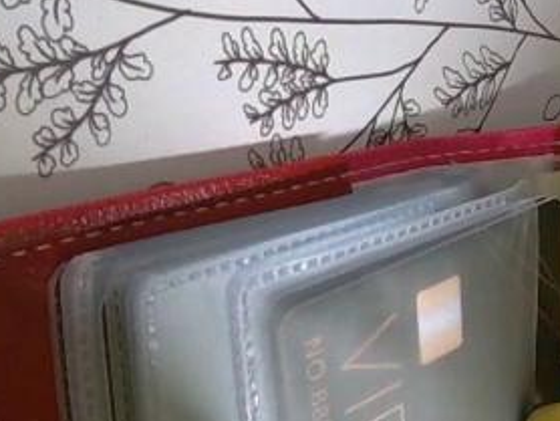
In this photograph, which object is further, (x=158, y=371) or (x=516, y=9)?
(x=516, y=9)

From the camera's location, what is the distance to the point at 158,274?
8.2 cm

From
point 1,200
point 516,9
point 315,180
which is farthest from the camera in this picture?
point 516,9

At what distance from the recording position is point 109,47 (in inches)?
3.48

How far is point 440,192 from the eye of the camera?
10.7 cm

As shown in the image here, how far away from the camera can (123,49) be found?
90 mm

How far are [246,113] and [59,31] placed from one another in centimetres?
2.7

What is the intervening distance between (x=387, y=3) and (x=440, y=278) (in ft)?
0.132

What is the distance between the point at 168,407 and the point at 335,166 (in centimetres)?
4.1

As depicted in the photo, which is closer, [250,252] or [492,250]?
[250,252]

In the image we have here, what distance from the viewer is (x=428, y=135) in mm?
125

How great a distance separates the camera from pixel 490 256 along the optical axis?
11.3 cm

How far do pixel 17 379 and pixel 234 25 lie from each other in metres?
0.050

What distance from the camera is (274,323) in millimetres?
91

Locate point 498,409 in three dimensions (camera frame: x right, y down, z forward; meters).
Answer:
(0.033, 0.030, 0.119)

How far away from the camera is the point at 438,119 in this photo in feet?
0.411

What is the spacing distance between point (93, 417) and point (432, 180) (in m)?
0.057

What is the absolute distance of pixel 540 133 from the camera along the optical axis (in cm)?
12.9

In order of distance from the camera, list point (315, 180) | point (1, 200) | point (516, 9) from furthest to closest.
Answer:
1. point (516, 9)
2. point (315, 180)
3. point (1, 200)

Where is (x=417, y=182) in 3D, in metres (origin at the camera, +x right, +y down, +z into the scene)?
(0.019, -0.004, 0.110)

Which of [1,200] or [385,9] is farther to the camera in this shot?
[385,9]

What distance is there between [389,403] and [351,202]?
27 mm

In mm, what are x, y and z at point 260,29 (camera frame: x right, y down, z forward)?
(-3, -23, 101)
